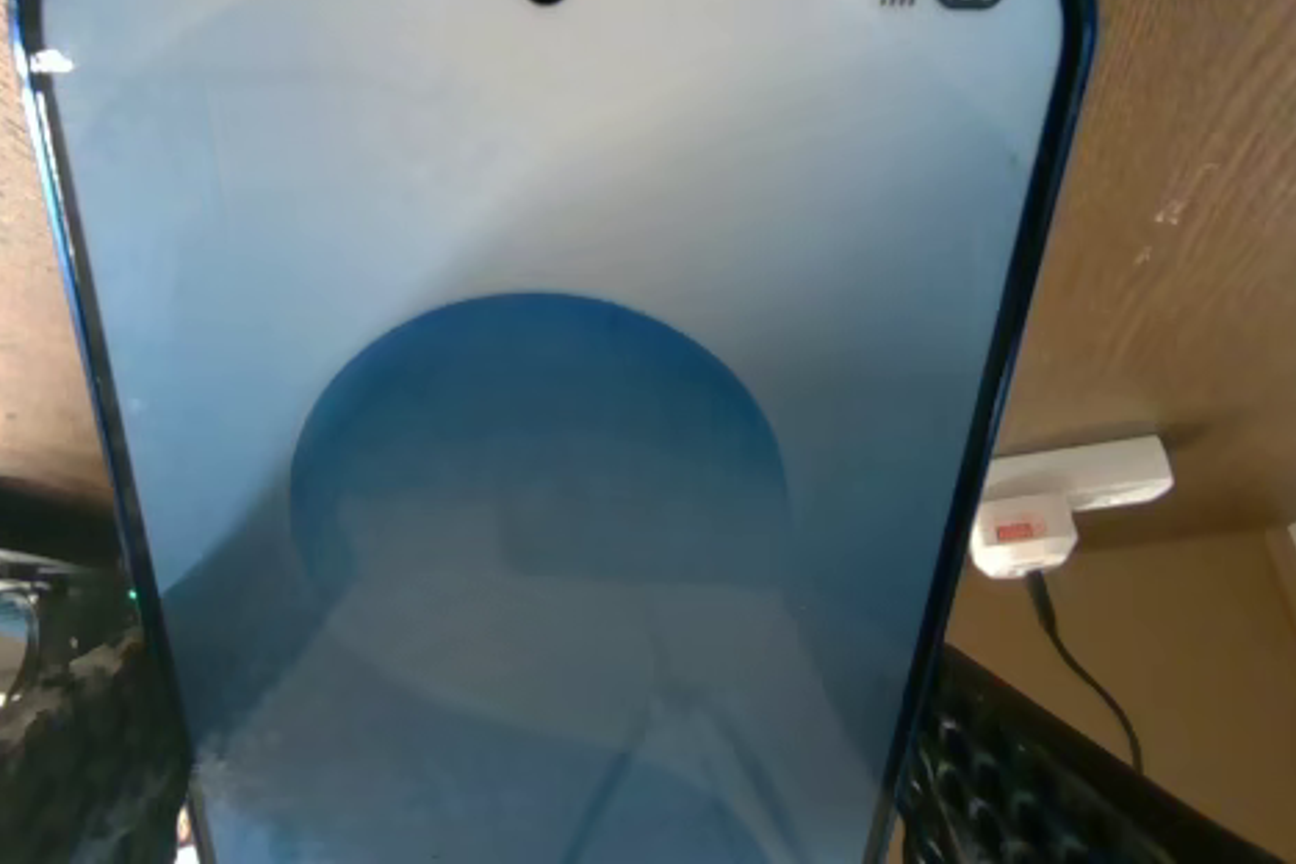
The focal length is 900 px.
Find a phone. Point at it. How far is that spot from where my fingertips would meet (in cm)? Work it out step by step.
Where the fingertips would meet: at (549, 685), depth ≈ 9.5 cm
Phone: at (546, 181), depth ≈ 6.8 cm
Forward = object depth - fingertip depth = 6.8 - 9.5 = -2.7 cm
Right of the fingertips ≈ 0.0 cm
Down from the fingertips ≈ -4.8 cm
Distance = √(forward² + right² + down²) = √((-2.7)² + 0.0² + (-4.8)²) = 5.5 cm
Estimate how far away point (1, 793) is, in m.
0.070
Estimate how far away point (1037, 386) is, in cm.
38.9
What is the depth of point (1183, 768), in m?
0.743
